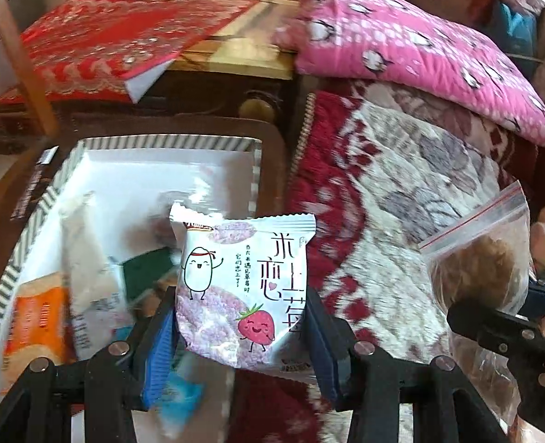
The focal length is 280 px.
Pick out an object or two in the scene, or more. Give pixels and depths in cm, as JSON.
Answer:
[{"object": "pink penguin-print quilt", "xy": [418, 53], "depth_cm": 36.7}, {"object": "orange packet", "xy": [35, 319], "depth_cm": 15.1}, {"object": "red cloth", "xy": [133, 39], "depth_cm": 56.2}, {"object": "long white packet", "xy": [90, 250], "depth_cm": 20.0}, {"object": "striped tray", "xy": [170, 141], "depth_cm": 29.2}, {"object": "white snack packet", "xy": [243, 292], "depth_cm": 10.4}]

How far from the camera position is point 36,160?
0.30 metres

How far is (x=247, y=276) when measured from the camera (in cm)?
10.6

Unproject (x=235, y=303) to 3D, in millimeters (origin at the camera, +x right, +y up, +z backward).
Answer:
(-14, -30, -101)

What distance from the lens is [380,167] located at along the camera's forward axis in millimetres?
358

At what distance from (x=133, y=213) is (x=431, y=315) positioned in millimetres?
320

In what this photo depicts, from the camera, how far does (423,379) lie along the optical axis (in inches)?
2.65

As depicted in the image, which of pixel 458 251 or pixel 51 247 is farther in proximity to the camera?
pixel 51 247

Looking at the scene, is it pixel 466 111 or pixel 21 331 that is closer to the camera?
pixel 21 331

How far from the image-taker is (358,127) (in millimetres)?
399

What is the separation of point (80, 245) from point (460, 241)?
0.917 feet

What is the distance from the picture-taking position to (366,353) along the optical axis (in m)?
0.08

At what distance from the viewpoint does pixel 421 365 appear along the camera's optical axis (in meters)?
0.07

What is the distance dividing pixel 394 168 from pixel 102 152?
1.248 ft

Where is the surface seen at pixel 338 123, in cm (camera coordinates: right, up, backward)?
(10.1, 14.5, -39.7)

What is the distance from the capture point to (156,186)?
28.7 cm

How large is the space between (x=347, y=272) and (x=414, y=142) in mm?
271

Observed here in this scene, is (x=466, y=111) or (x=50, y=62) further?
(x=50, y=62)
